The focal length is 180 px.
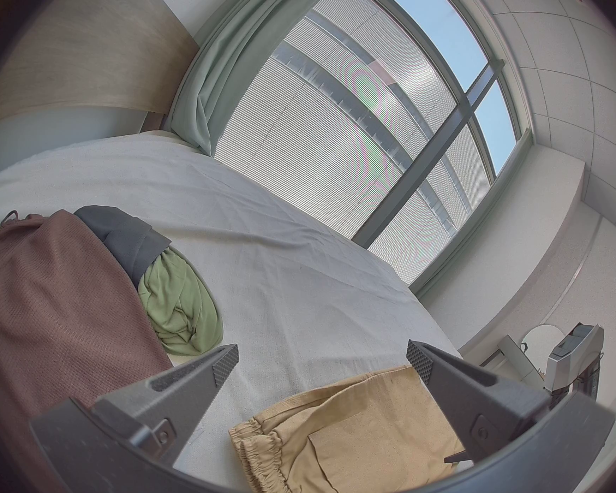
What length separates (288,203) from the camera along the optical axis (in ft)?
3.472

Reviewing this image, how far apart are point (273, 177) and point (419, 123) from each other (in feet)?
3.963

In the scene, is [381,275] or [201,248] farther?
[381,275]

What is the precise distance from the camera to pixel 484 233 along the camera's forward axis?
4.834ft

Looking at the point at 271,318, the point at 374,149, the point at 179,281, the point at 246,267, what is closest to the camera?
the point at 179,281

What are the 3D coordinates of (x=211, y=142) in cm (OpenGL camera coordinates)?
(-52.3, 56.0, -85.1)

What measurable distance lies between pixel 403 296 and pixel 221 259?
1013 millimetres

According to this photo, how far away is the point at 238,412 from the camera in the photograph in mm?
151

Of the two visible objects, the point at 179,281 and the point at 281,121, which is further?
the point at 281,121

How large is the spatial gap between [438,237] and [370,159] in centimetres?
113.0

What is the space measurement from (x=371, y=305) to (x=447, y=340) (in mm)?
789

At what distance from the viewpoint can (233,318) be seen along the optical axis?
10.05 inches

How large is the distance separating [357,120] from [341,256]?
2.986 feet

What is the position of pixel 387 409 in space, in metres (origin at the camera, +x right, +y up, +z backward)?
(0.140, -0.294, -0.237)

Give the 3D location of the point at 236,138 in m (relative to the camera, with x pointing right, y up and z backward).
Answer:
(-0.410, 0.616, -0.924)

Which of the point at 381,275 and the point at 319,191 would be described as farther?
the point at 319,191

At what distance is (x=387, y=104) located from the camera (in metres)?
1.015

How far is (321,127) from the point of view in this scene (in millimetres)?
1011

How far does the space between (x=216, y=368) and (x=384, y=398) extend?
345 mm

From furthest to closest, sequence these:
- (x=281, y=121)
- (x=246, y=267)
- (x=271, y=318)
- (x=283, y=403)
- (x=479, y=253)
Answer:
(x=479, y=253) > (x=281, y=121) > (x=246, y=267) > (x=271, y=318) > (x=283, y=403)

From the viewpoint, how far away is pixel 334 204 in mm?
1340

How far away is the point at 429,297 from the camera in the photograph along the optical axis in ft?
5.803

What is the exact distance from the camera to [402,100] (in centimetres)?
101.3
